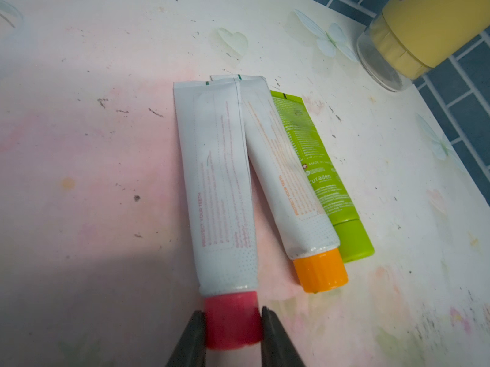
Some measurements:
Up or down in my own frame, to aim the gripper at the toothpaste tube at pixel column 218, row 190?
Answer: Up.
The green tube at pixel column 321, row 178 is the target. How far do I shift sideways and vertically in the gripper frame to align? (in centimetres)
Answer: 6.4 cm to the right and 2.8 cm up.
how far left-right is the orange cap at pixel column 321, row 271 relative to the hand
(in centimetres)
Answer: 4.9 cm to the right.
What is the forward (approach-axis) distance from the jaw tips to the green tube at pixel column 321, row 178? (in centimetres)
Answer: 7.6 cm.
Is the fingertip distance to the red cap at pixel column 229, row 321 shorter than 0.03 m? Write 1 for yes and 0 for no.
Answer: 1
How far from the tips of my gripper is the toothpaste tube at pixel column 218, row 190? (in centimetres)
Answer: 5.4 cm.
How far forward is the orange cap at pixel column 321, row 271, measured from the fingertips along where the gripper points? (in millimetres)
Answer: 22 mm.
